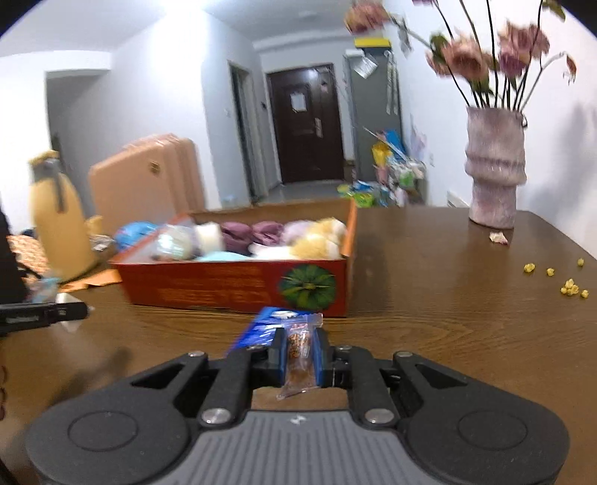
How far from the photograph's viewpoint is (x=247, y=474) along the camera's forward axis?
1.55 inches

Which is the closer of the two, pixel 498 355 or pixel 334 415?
pixel 334 415

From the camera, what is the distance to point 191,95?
2290 mm

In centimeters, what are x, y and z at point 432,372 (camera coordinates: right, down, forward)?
(4.3, 3.3, 7.8)

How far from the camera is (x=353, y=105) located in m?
2.504

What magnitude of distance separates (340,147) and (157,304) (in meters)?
4.544

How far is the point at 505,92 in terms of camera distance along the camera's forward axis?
300 millimetres

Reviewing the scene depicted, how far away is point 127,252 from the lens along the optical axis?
1.183 feet

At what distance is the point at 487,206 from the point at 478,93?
0.218m

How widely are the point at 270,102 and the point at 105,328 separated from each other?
188.73 inches

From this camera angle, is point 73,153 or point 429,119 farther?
point 73,153

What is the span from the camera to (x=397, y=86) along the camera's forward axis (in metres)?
2.284

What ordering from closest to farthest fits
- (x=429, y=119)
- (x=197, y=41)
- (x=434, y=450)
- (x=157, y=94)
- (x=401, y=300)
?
1. (x=434, y=450)
2. (x=401, y=300)
3. (x=429, y=119)
4. (x=197, y=41)
5. (x=157, y=94)

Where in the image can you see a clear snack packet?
(299, 354)

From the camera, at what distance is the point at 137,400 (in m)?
0.055

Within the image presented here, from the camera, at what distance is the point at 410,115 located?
203.8cm

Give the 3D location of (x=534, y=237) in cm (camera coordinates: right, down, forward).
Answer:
(44.9, -6.0, 39.0)

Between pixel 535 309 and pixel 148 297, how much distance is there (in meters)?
0.499
